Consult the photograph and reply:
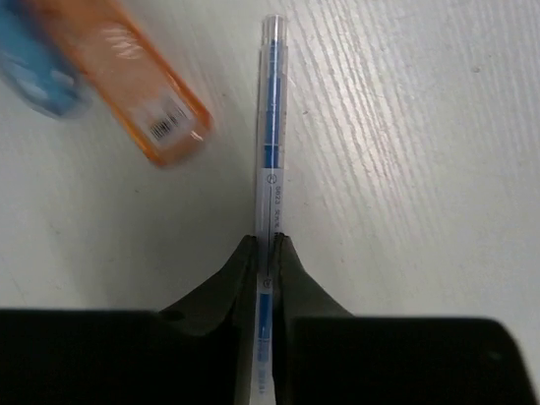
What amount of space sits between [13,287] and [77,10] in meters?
0.109

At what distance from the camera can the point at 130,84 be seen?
132 mm

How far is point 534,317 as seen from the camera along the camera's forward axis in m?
0.157

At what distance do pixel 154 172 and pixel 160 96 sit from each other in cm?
2.9

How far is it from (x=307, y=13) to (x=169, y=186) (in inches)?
3.20

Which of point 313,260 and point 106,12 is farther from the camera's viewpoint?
point 313,260

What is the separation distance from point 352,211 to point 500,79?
7.4cm

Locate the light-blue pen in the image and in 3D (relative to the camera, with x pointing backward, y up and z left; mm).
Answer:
(271,128), at (-143, 27, -1)

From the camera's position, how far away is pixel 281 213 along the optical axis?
0.492 ft

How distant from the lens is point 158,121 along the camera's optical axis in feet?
0.444

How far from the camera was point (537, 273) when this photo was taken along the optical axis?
6.06 inches

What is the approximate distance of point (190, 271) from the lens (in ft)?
0.508

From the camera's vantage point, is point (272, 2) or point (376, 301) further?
point (376, 301)

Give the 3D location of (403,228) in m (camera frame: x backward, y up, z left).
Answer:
(-0.151, -0.010, -0.053)

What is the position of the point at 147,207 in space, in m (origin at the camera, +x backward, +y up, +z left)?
(-0.150, -0.002, 0.047)

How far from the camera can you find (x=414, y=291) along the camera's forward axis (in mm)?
156

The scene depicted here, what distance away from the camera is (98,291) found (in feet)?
0.515
